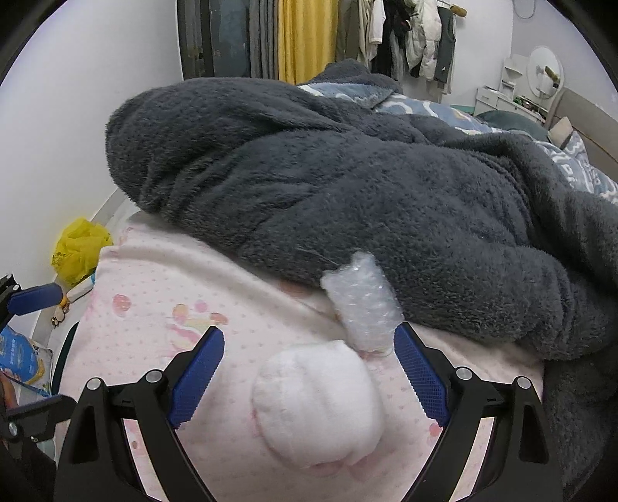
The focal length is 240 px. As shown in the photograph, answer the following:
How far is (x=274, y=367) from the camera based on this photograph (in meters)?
0.126

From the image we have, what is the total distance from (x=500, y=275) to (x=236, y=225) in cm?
20.4

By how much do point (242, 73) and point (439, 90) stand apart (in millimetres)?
1691

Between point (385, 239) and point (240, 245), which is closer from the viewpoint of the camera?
point (385, 239)

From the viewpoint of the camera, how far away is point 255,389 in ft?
0.406

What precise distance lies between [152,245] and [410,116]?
49.6cm

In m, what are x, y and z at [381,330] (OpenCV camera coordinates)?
(0.045, 0.043, 0.138)

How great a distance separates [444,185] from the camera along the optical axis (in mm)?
157

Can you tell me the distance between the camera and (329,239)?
15.9 centimetres

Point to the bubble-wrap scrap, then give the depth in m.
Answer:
(363, 301), 0.133 m

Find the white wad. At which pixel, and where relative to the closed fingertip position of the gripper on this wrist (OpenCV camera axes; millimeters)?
(316,401), offset (3, 33, -26)

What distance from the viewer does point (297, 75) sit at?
4.455 ft

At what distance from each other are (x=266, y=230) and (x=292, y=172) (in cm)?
6.0

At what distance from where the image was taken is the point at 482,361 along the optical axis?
14.5cm

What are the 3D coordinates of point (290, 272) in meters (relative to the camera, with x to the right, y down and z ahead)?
(-0.013, 0.008, 0.175)

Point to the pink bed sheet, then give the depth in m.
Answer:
(146, 309), 0.165 m

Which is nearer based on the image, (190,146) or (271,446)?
(271,446)

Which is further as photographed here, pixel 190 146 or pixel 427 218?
pixel 190 146

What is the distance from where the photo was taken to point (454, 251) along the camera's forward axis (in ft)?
0.433

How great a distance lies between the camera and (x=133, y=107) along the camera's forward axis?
0.152 meters
